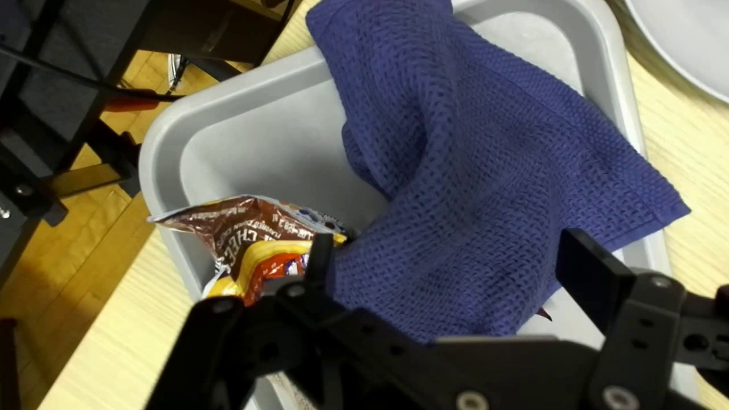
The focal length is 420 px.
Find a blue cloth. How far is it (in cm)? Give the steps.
Location: (499, 163)
Edge pixels: (491, 44), (518, 327)
Size in the image = √((518 − 491)² + (327 − 44)²) = 284 px
Actual size ≈ 15.6 cm
Distance from the camera = focal length × actual size / size in the image = 420 × 15.6 / 284 = 23.1 cm
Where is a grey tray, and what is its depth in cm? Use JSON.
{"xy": [244, 138], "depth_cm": 27.7}
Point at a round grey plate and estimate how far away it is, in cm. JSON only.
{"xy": [684, 24], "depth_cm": 22.7}
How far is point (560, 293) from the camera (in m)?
0.277
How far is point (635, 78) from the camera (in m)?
0.243
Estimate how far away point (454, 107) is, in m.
0.175
